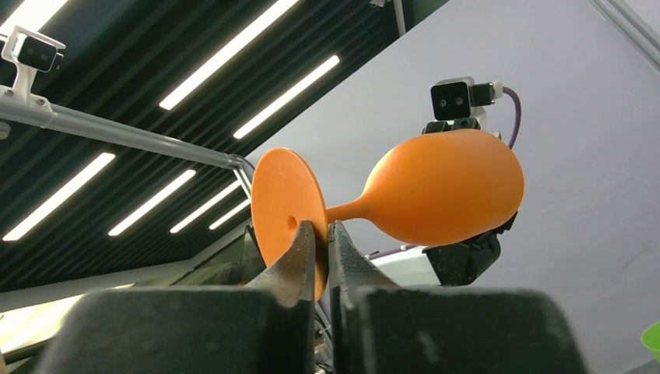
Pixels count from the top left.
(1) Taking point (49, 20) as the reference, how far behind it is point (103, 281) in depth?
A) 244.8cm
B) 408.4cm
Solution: A
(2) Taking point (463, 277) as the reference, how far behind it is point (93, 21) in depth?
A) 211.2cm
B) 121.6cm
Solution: B
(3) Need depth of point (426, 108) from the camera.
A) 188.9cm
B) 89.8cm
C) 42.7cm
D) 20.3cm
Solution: B
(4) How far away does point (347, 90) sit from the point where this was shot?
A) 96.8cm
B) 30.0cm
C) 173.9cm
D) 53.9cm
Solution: A
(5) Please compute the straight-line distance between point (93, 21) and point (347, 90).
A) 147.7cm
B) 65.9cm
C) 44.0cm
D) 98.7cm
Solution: A
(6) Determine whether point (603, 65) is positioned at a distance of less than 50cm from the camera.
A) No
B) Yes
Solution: A
